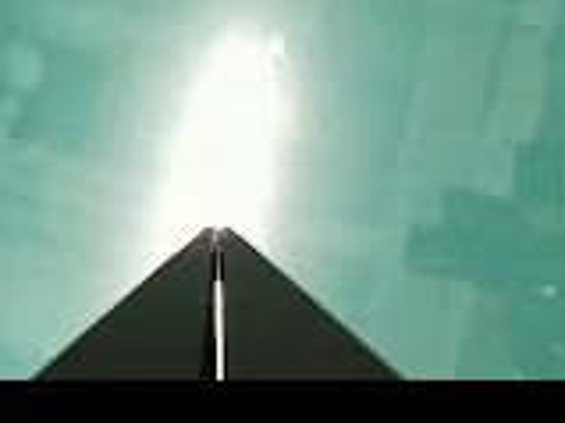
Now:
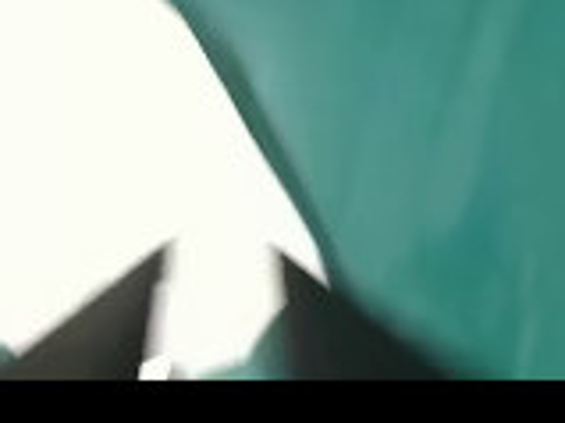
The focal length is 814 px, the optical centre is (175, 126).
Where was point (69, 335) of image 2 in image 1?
on the gripper
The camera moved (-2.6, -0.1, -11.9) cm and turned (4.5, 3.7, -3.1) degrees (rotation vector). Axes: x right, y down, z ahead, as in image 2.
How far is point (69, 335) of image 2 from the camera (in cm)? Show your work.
In image 1: it moves with the camera, so can't triangulate
Estimated depth ≈ 11.7 cm
